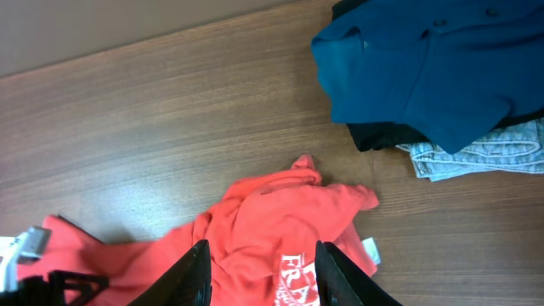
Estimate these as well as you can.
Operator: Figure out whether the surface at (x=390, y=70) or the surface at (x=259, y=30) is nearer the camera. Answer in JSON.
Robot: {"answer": "surface at (x=390, y=70)"}
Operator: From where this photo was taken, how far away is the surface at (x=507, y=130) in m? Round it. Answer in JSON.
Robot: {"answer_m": 0.32}
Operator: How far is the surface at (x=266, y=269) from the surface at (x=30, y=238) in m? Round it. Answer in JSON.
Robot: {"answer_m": 0.31}
